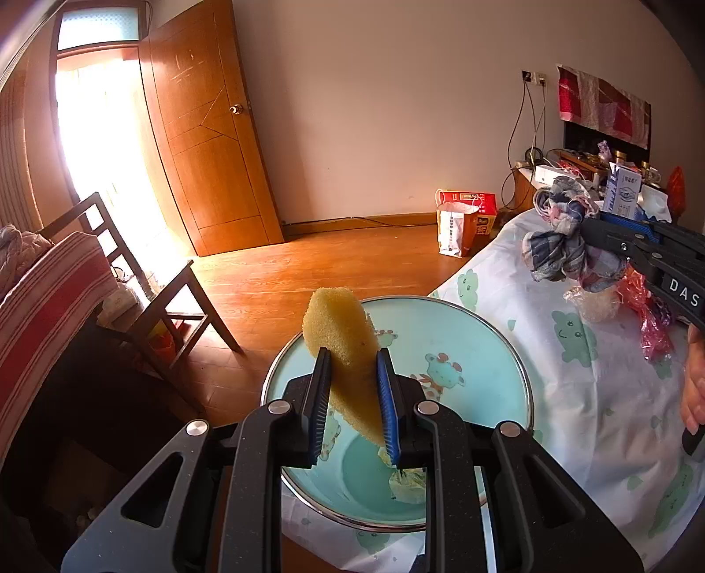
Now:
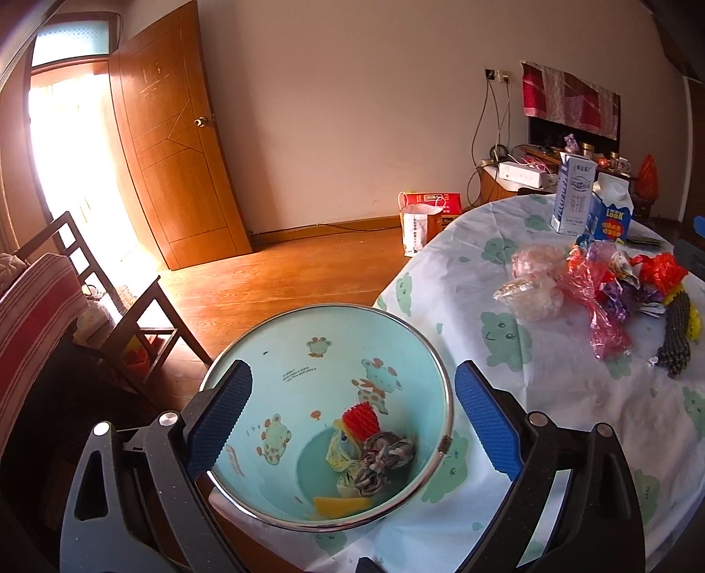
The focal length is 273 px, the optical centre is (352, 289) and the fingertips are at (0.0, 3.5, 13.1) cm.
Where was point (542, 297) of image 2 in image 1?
[605, 300]
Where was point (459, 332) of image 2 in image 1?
[534, 328]
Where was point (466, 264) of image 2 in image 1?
[532, 264]
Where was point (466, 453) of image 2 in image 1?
[543, 444]
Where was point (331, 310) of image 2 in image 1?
[400, 302]
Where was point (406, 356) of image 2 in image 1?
[477, 351]
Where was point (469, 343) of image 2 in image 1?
[545, 340]
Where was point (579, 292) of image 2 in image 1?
[632, 298]
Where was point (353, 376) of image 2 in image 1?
[413, 371]
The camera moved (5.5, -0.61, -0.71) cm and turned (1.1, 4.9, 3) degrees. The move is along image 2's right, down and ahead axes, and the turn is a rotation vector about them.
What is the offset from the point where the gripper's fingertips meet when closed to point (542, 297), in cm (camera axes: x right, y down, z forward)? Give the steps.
In image 1: (605, 300)
Lens distortion: too large to triangulate
Estimated depth ≈ 20.3 cm
Right of the camera ≈ 17.2 cm
Down from the camera ≈ 0.7 cm
From the fingertips = (right, down, depth) - fingertips = (17.2, 0.7, 20.3) - (0.0, 3.5, 13.1) = (17.2, -2.8, 7.2) cm
Between the fingers? no
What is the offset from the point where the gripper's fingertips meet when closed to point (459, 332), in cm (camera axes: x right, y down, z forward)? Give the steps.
In image 1: (534, 328)
Lens distortion: too large to triangulate
Estimated depth ≈ 22.8 cm
Right of the camera ≈ 9.5 cm
Down from the camera ≈ 3.8 cm
From the fingertips = (right, down, depth) - fingertips = (9.5, 3.8, 22.8) - (0.0, 3.5, 13.1) = (9.5, 0.3, 9.7) cm
Between the fingers? no
